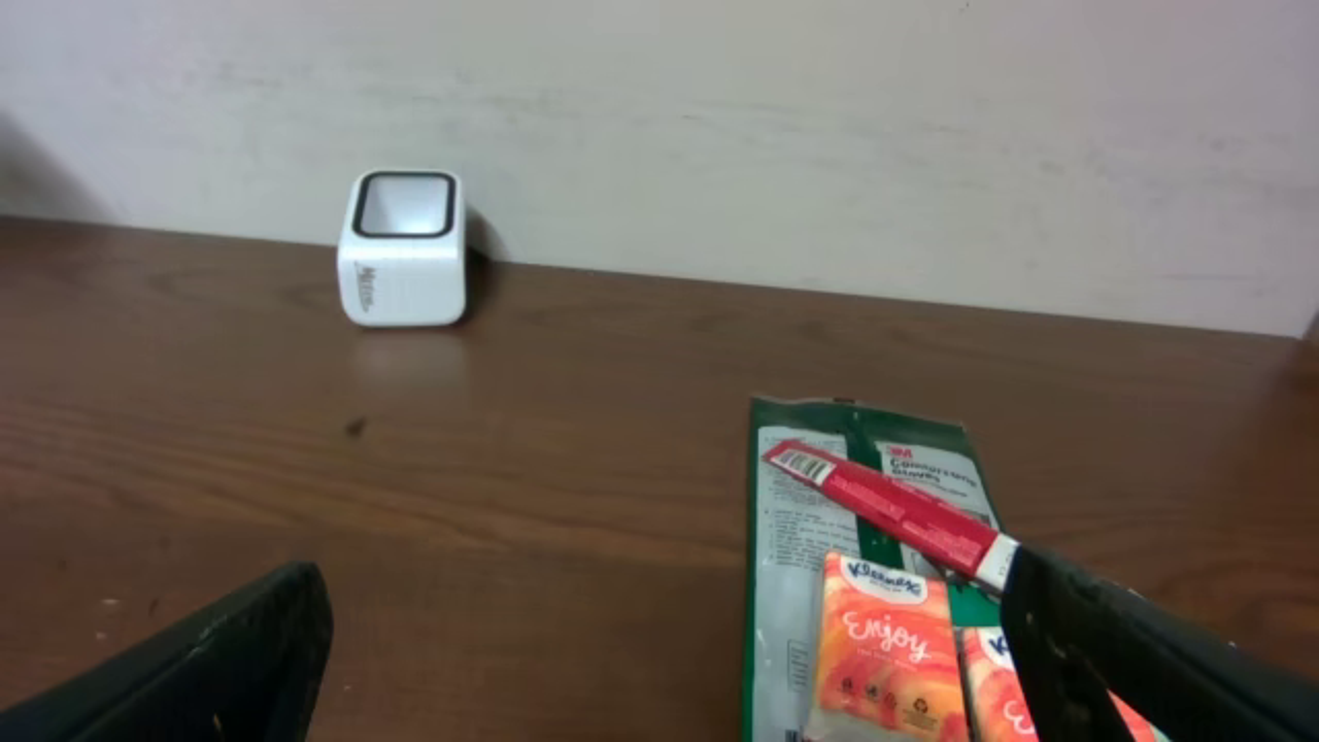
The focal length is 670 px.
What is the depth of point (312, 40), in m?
0.54
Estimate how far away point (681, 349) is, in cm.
50.4
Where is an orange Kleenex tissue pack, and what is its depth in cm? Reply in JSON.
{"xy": [887, 697], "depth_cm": 22.4}
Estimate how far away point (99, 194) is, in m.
0.63
